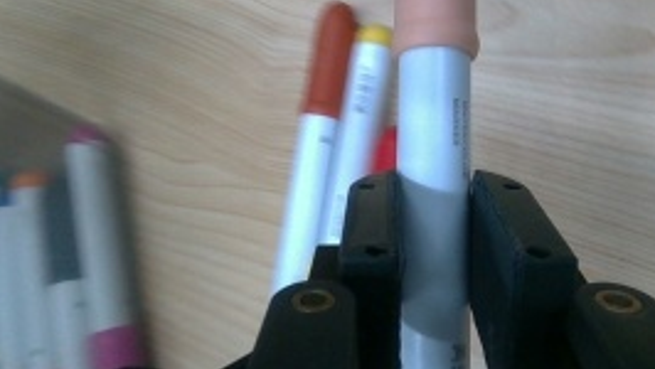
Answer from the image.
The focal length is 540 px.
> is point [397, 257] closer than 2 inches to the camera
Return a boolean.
false
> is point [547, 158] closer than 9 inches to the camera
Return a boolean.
true
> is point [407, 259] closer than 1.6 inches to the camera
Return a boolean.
false
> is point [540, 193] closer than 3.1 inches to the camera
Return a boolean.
false
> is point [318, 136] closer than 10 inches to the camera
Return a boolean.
true
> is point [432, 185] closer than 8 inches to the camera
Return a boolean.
true
